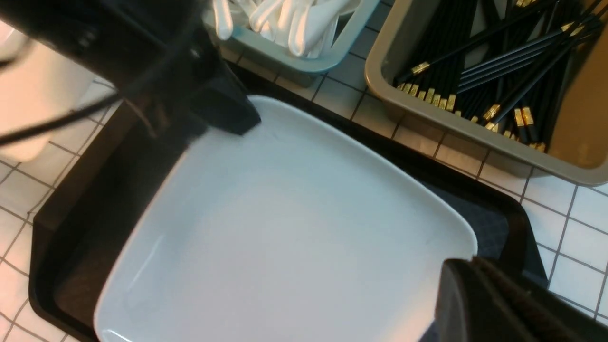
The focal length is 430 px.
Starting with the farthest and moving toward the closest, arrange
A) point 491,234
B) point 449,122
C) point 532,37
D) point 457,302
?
point 532,37 > point 491,234 > point 449,122 > point 457,302

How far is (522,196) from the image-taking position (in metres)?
0.44

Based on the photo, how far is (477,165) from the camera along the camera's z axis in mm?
447

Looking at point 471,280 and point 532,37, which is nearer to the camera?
point 471,280

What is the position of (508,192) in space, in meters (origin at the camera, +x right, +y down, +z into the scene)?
(0.199, 0.013, 0.438)

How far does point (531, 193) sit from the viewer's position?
1.437ft

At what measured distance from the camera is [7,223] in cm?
41.3

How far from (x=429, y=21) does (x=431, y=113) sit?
0.17 meters

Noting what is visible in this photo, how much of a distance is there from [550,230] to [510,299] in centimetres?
38.8

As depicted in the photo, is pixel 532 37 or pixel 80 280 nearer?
pixel 80 280

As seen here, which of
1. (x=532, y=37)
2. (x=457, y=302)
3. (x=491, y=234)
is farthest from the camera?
(x=532, y=37)

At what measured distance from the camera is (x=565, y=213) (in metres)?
0.43

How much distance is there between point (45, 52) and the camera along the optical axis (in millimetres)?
376

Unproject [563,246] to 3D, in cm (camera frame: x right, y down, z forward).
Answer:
(24.3, 6.6, 42.0)

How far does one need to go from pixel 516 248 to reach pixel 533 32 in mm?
255

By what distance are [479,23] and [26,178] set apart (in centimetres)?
51.4

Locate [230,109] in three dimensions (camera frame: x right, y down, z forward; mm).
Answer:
(-54, -46, 286)

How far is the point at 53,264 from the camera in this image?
0.39m

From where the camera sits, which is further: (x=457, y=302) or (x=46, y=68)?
(x=46, y=68)

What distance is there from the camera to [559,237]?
1.390 feet

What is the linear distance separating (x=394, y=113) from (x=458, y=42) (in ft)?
0.38

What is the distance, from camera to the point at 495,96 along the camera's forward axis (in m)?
0.46

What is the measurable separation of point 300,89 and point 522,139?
236 millimetres
